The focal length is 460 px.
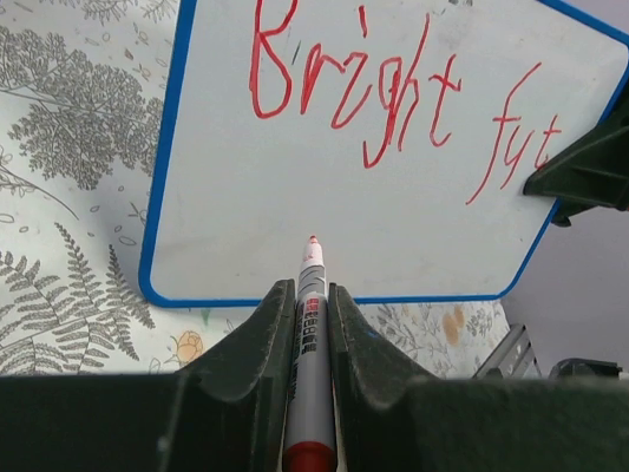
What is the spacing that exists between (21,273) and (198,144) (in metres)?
0.099

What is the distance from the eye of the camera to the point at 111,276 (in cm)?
23.5

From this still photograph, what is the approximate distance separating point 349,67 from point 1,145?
0.172 meters

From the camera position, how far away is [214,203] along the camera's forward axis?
0.251 meters

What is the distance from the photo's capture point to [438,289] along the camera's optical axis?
0.360m

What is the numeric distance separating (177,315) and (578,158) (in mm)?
295

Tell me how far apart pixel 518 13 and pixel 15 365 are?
31.1 centimetres

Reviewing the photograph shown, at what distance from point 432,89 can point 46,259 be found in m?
0.222

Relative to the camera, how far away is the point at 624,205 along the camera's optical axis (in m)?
0.342

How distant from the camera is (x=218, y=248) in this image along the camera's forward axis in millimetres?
266

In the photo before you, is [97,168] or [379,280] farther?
[379,280]

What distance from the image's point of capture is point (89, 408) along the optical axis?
0.107ft

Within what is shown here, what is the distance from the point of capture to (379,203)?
0.298 metres

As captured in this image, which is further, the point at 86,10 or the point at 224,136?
the point at 86,10

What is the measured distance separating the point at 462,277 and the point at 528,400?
34.8 cm

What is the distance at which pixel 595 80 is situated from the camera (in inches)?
12.34

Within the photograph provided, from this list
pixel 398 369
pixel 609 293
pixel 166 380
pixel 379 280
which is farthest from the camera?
pixel 609 293

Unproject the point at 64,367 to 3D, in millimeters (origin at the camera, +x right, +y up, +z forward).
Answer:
(-112, -59, 205)

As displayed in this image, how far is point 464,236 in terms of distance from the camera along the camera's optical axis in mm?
344

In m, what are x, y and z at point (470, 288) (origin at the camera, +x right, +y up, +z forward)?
(0.127, -0.043, 0.376)

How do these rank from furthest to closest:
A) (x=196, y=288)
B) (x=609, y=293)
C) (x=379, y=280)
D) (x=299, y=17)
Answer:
(x=609, y=293) → (x=379, y=280) → (x=196, y=288) → (x=299, y=17)

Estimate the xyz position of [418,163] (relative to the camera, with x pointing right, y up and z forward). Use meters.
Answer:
(0.066, 0.046, 0.293)

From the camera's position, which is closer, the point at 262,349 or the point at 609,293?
the point at 262,349
